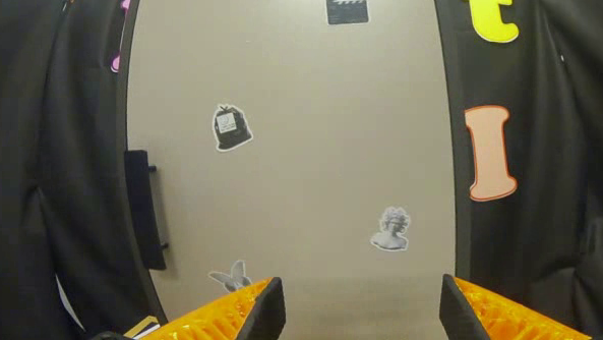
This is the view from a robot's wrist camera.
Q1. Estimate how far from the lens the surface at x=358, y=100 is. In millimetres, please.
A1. 309 millimetres.

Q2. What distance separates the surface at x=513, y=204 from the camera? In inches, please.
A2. 35.5 inches.

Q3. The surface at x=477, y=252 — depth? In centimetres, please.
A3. 97.6 centimetres.

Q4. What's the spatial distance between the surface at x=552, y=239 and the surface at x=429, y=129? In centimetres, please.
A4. 78.4 centimetres.

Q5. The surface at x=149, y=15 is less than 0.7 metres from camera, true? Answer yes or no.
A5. Yes.

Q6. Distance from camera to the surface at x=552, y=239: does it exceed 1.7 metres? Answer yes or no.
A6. No.

